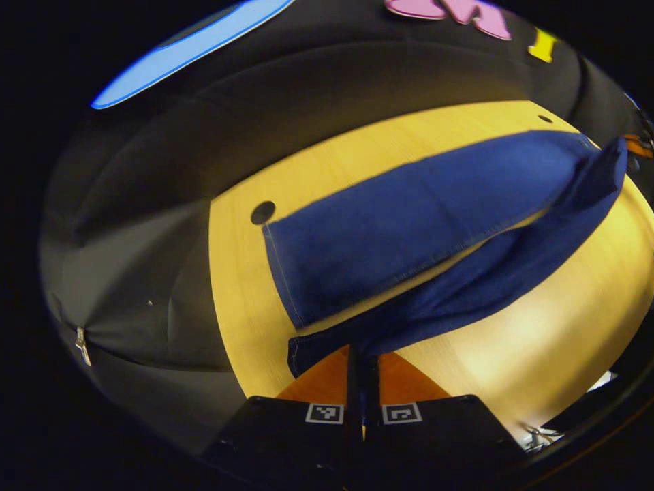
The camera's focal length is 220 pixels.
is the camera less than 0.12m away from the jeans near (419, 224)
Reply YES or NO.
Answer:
NO.
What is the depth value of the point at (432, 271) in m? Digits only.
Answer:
0.245
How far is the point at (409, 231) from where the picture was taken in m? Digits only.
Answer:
0.277
